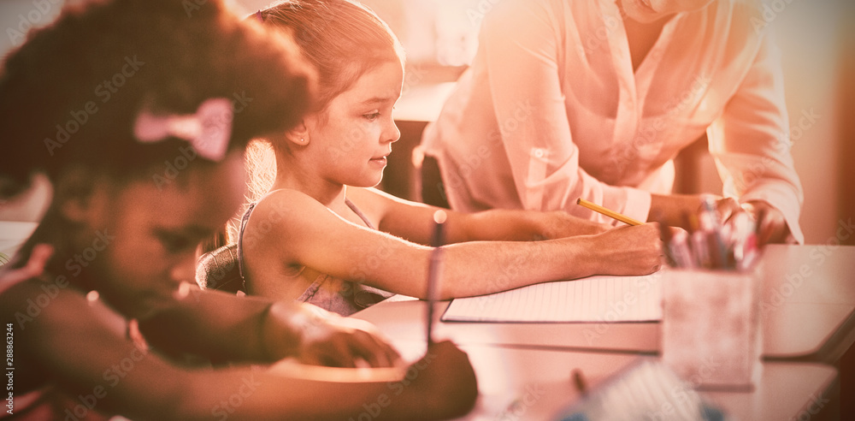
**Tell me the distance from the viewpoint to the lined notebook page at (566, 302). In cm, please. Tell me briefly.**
Estimated at 71.2 centimeters.

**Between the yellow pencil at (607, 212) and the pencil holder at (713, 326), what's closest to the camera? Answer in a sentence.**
The pencil holder is in front.

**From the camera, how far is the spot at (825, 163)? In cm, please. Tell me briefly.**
89.1 centimeters or so.

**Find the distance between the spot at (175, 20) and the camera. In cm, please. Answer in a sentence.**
I'd estimate 67.9 centimeters.

